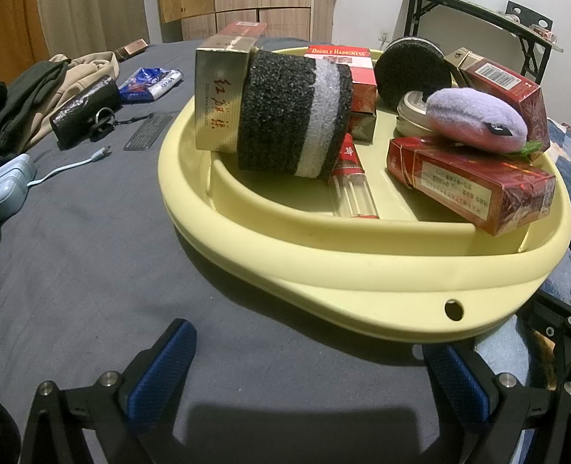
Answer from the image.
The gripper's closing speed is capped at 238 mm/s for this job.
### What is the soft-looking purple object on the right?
A fuzzy plush toy

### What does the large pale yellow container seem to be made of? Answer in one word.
Plastic

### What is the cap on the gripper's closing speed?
The closing speed is capped at 238 mm/s.

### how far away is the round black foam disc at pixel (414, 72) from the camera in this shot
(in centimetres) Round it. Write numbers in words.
sixteen centimetres

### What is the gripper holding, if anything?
Nothing

